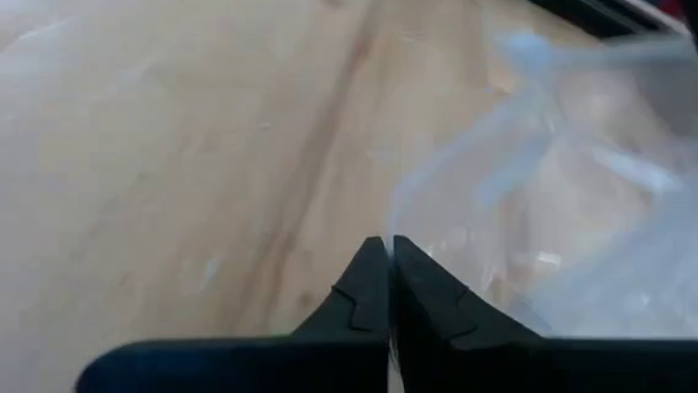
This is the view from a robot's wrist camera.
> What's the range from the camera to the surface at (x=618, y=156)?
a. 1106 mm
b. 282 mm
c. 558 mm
b. 282 mm
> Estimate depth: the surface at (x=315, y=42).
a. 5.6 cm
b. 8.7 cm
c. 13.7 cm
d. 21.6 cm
d. 21.6 cm
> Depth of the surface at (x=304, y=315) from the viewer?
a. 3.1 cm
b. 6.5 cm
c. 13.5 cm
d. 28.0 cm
c. 13.5 cm
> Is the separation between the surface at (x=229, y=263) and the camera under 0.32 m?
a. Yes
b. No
a. Yes
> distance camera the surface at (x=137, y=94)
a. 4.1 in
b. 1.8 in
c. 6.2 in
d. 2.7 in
c. 6.2 in
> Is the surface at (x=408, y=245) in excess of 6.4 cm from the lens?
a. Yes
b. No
a. Yes
